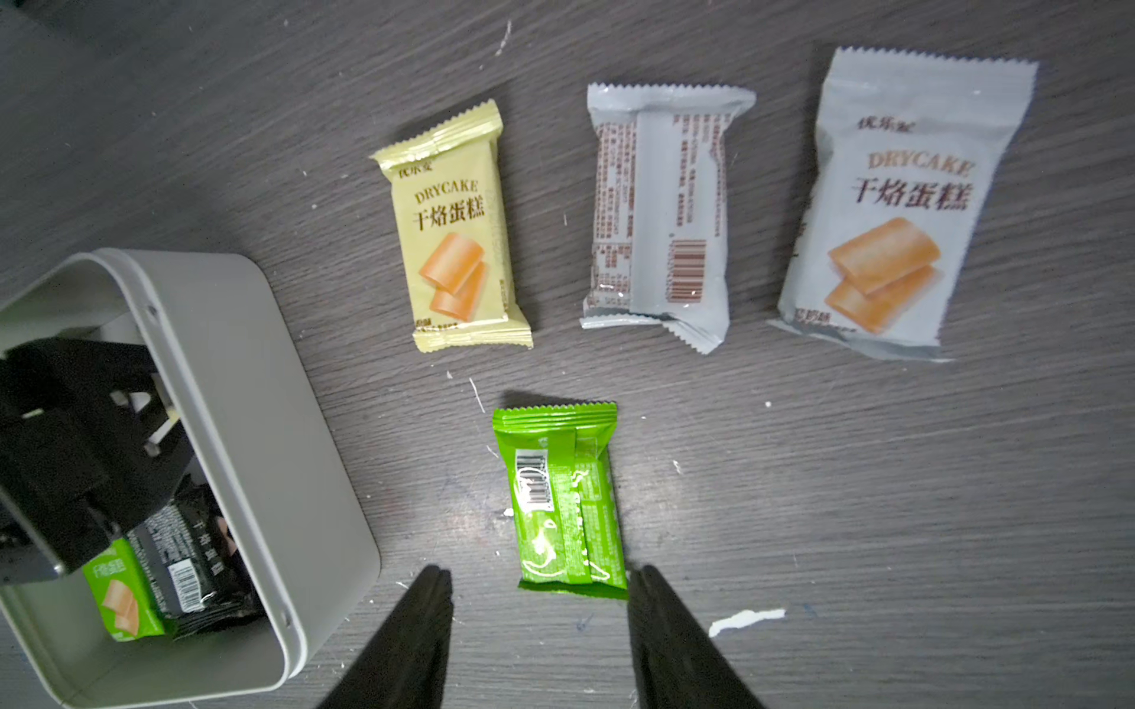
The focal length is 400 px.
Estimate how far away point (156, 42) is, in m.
0.194
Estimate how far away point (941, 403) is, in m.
0.143
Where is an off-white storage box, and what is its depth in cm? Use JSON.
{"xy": [195, 301], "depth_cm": 16.7}
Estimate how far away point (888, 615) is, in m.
0.161
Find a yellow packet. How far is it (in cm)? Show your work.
Pixel: (439, 168)
Edge pixels: (399, 238), (505, 224)
Size in the image = sqrt((505 - 399)^2 + (238 - 224)^2) = 107 px
Actual size ≈ 4.6 cm
Depth = focal length * actual size / size in the image = 400 * 4.6 / 107 = 17.2 cm
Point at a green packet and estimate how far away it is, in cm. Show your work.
Pixel: (550, 439)
Edge pixels: (554, 406), (565, 592)
Size in the image = sqrt((565 - 554)^2 + (592 - 406)^2) = 186 px
Actual size ≈ 8.0 cm
Depth = focal length * actual size / size in the image = 400 * 8.0 / 186 = 17.2 cm
